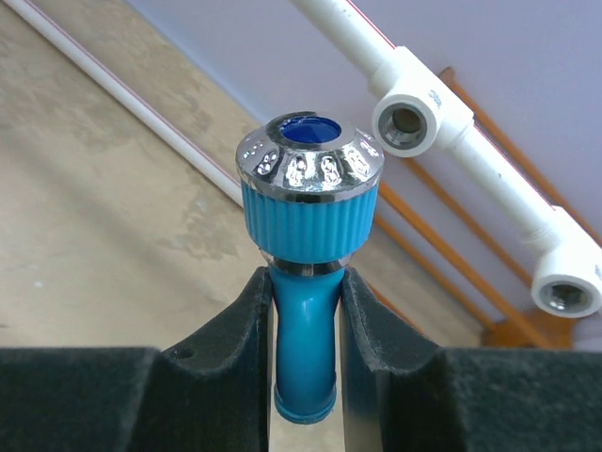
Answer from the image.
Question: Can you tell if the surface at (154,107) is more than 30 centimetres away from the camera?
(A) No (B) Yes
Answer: B

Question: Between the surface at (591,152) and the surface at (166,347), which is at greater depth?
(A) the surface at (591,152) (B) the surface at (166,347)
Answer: A

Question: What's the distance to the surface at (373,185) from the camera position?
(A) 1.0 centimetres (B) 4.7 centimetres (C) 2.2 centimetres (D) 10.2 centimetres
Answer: D

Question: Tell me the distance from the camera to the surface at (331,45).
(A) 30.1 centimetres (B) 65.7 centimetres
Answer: B

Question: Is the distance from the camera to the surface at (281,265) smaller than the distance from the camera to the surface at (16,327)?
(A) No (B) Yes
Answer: B

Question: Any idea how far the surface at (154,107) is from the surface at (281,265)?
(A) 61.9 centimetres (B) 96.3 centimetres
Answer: A

